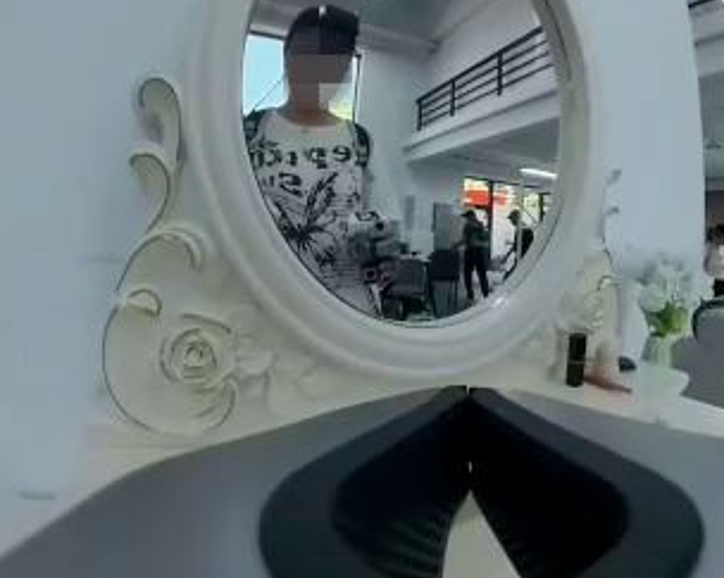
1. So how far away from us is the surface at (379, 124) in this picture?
39.4 centimetres.
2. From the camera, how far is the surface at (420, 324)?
42.3 centimetres.
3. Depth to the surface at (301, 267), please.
33.9 centimetres.
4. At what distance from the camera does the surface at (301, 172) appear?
36.4 centimetres.
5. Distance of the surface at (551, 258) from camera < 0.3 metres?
No.
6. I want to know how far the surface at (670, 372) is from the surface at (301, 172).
60.8 centimetres.
